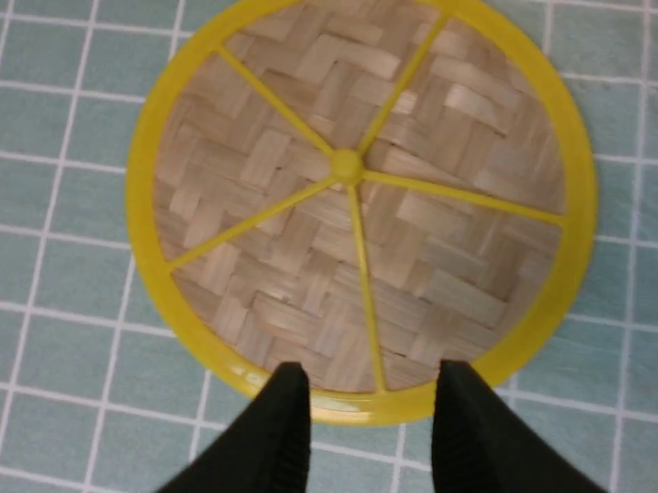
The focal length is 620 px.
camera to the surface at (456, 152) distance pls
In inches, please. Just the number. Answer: 10.4
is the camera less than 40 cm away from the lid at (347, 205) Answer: Yes
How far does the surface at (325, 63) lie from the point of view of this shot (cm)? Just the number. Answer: 28.3
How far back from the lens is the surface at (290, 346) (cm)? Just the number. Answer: 26.6
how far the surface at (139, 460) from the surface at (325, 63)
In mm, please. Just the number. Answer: 200
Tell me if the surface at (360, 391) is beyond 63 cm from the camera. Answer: No
